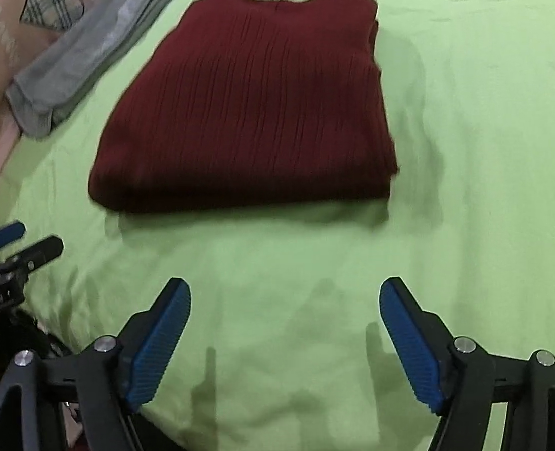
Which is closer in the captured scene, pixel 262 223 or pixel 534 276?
pixel 534 276

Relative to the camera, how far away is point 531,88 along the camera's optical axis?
158 millimetres

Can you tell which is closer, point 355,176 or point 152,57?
point 355,176

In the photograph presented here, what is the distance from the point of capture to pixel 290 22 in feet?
0.710

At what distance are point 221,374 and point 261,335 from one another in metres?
0.033

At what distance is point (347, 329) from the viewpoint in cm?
14.8

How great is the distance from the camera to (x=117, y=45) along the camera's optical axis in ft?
1.462

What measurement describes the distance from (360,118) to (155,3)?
57.5 centimetres

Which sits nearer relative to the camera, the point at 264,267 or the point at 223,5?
the point at 264,267

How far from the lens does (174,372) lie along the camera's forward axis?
0.542 ft

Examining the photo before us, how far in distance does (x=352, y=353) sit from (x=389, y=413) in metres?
0.037

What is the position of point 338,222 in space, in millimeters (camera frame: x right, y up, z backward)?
(36, 1, -178)

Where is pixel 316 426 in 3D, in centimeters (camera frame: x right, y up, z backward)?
(1.8, -10.0, -12.8)

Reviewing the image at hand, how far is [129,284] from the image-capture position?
20.4cm

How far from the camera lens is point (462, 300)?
0.430 feet

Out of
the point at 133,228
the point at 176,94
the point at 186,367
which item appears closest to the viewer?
the point at 186,367

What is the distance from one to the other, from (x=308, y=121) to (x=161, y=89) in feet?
0.361

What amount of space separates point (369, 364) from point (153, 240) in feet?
0.550

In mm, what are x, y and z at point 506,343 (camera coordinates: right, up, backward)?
(109, -60, -110)

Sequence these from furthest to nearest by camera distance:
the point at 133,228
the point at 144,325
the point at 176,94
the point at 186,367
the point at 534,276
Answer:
the point at 133,228 → the point at 176,94 → the point at 186,367 → the point at 534,276 → the point at 144,325

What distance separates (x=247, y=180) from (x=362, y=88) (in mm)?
84

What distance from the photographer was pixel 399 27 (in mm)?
256

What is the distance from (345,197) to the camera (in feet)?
0.586
